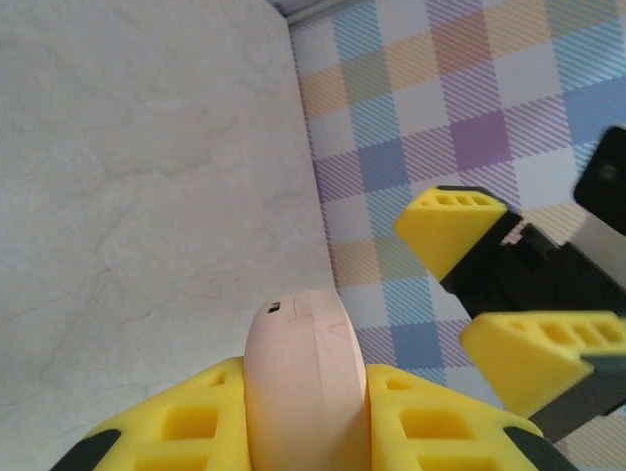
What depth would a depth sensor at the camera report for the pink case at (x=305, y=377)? 2.9 inches
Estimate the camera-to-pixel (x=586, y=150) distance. 24.8 inches
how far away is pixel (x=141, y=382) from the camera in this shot 12.6 inches
